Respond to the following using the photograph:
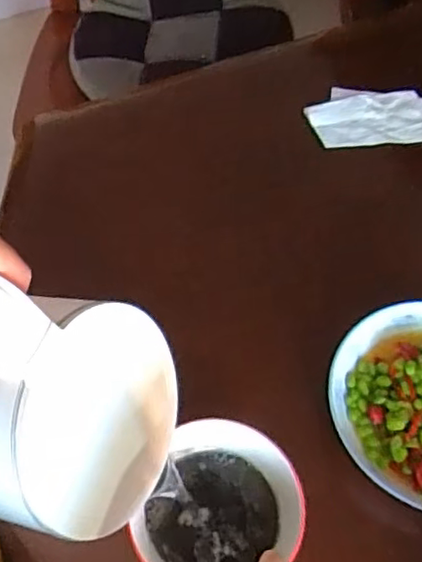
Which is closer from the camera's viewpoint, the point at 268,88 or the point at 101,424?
the point at 101,424

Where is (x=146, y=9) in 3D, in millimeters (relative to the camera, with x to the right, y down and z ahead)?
(-131, -547, 1264)

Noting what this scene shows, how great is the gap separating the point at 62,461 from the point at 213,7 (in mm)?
1123

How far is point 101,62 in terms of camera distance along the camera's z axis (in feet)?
3.988

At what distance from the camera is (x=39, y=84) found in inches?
50.43

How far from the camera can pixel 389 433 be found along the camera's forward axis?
1.645ft

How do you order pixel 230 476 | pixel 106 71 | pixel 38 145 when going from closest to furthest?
pixel 230 476, pixel 38 145, pixel 106 71

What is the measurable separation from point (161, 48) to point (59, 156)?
2.103 ft

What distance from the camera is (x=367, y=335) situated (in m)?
0.544

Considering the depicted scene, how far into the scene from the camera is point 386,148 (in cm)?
68.9

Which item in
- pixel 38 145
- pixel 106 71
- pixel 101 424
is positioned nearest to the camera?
pixel 101 424

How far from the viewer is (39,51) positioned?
4.219ft

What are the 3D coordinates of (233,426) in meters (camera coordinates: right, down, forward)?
(0.016, 0.106, 0.457)

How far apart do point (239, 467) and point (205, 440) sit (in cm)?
3.3

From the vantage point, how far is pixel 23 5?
76.03 inches

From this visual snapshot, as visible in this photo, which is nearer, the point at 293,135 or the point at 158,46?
the point at 293,135

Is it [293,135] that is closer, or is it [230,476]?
[230,476]

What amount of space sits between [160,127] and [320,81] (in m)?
0.193

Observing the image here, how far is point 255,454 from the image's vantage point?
1.495 feet

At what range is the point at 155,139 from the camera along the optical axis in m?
0.719

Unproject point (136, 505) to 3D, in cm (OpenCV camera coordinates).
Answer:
(-4.4, 13.1, 36.1)

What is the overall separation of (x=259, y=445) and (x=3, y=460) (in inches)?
7.96
